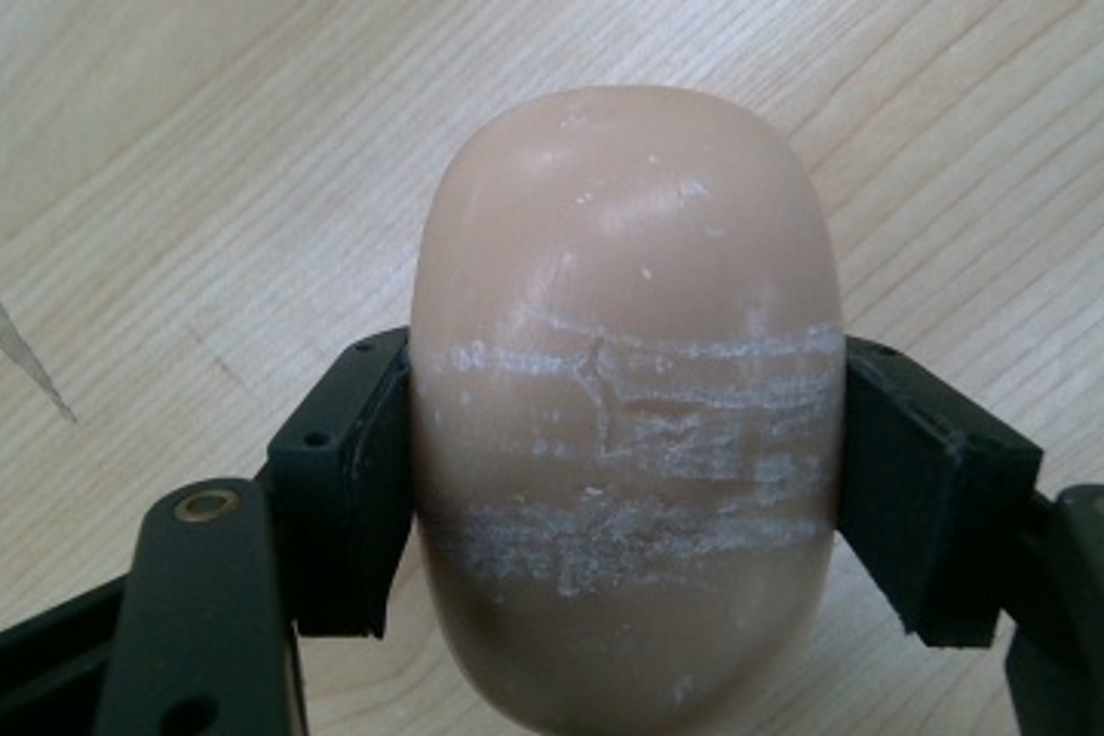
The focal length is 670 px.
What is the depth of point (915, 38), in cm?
12.6
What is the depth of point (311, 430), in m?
0.070
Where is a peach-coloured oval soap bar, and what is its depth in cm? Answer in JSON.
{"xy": [627, 341], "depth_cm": 6.9}
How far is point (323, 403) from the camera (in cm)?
7.6
